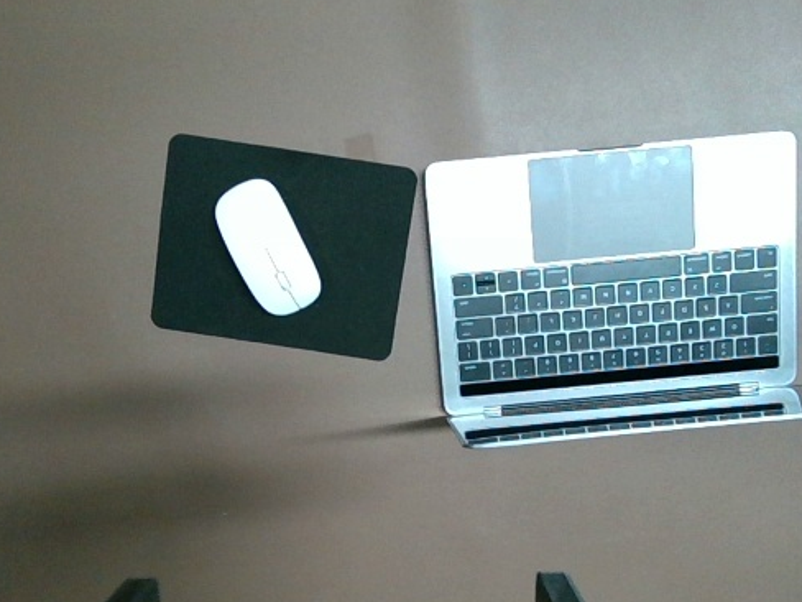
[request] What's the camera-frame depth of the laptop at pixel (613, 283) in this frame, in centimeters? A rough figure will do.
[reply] It's roughly 53 cm from the lens.
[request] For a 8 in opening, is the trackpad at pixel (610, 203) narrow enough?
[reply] yep
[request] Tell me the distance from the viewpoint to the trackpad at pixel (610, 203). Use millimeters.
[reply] Approximately 519 mm.
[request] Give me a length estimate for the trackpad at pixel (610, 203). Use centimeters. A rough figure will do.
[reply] close to 13 cm
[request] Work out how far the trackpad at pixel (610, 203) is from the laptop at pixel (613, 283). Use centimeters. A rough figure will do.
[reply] Straight line: 7 cm.
